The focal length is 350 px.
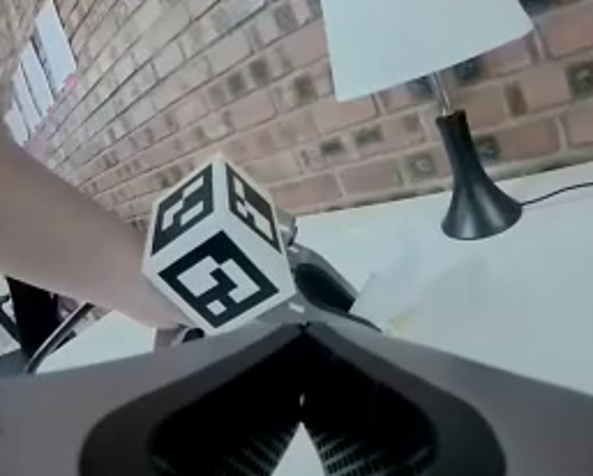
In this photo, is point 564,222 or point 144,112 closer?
point 564,222

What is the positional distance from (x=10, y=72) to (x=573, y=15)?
2067 millimetres

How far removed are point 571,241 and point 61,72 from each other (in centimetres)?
139.5

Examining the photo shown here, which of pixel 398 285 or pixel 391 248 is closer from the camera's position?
pixel 398 285

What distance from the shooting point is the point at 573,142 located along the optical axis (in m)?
0.368

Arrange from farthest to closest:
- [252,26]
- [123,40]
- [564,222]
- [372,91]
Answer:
[123,40] > [252,26] > [564,222] > [372,91]

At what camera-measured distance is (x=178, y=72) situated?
67.3 cm

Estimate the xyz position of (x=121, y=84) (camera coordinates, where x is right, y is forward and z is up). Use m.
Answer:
(-0.477, 0.810, 0.392)

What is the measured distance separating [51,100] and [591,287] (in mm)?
1577

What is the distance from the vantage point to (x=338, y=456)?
0.329 ft

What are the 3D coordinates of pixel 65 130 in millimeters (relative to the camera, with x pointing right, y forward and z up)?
(-893, 1150, 374)

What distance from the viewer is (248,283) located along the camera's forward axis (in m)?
0.193

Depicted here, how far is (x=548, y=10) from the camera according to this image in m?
0.300

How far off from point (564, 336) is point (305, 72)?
0.491 m

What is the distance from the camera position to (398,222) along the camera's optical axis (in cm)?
47.8

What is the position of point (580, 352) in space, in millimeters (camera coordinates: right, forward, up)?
(180, 190, -83)

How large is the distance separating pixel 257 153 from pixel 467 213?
0.430 metres

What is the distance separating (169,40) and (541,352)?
2.601ft

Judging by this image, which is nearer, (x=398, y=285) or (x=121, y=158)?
(x=398, y=285)

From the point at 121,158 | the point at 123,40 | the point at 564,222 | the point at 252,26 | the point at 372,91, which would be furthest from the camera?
the point at 121,158

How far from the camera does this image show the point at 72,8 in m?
0.775

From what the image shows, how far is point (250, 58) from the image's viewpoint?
1.840 feet

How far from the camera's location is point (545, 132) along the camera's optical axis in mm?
382
